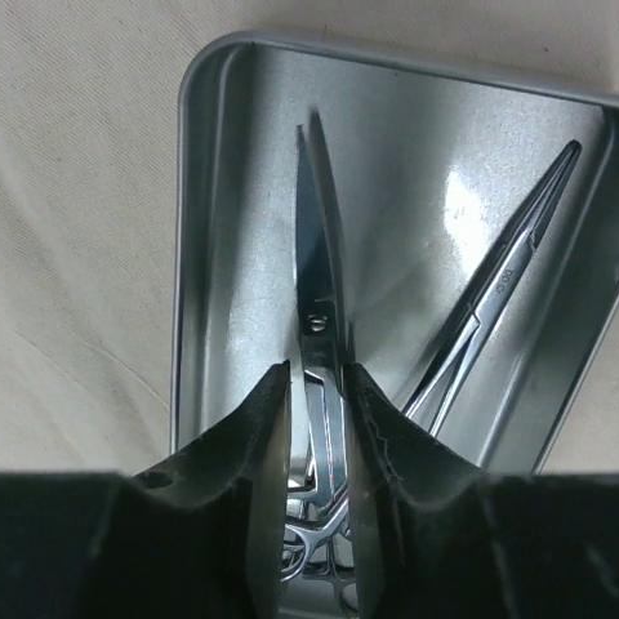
Determine if the end effector, advanced 0.4 inches along its pointing direction, would still be short of the tray at column 448, row 134. (yes/no) yes
how much left or right till im lined up with the tray at column 448, row 134 1 inch right
